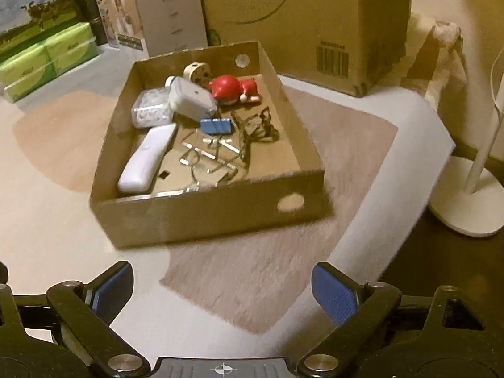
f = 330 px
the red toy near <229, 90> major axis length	6.8 cm
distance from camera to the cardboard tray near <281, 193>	28.6 cm
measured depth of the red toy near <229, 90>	45.8 cm
